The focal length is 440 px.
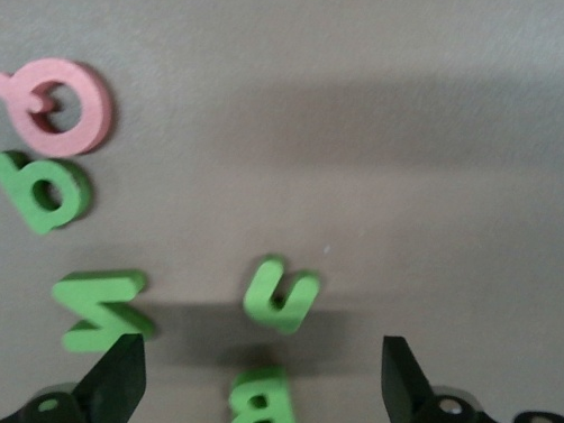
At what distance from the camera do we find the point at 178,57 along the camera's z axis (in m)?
0.15

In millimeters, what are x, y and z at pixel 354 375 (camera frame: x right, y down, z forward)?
(30, 67, 178)

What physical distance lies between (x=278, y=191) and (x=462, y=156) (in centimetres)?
6.7

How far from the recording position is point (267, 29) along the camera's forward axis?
0.14m

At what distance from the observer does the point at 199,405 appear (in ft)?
0.60

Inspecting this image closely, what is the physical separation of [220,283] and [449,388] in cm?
10.3

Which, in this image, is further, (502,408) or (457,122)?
(502,408)

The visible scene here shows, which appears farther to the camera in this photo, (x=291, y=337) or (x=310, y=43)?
(x=291, y=337)

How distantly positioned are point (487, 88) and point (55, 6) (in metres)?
0.15

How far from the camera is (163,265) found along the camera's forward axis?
6.63 inches

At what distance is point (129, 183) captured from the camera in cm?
16.0

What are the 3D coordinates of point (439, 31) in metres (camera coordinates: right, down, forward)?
(0.053, -0.061, 0.143)

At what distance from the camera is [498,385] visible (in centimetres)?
17.7

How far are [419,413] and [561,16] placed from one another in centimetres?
13.4

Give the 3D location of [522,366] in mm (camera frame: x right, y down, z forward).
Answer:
(97, 63, 175)

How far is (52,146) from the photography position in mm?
150

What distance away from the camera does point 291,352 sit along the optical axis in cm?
17.7

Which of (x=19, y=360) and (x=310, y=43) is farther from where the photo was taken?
(x=19, y=360)

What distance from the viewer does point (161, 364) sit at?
18.0 centimetres

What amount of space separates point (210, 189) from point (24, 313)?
93 millimetres

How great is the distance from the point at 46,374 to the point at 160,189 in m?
0.10
